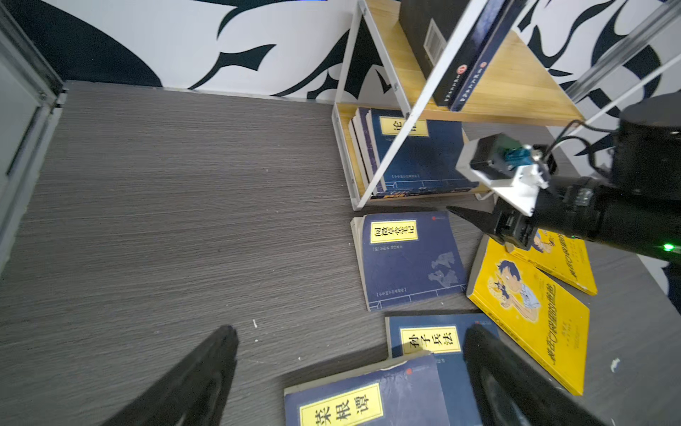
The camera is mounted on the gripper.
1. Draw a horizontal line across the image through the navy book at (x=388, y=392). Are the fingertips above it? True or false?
True.
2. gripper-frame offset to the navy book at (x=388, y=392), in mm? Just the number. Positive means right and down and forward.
48, 220, 93
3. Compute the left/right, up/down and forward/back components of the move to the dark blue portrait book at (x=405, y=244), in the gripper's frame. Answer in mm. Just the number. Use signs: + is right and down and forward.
95, 139, 252
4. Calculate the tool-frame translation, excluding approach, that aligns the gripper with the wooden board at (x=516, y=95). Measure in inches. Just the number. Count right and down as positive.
8.5, -2.6
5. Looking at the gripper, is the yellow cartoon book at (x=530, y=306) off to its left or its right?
right
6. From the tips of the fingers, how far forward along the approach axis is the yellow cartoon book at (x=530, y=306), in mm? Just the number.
213
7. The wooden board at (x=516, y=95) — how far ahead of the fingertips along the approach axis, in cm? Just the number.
26.4
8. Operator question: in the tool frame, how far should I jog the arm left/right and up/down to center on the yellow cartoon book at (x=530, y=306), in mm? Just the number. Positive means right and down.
301, 229
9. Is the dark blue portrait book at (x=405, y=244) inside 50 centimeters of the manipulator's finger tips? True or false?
True.
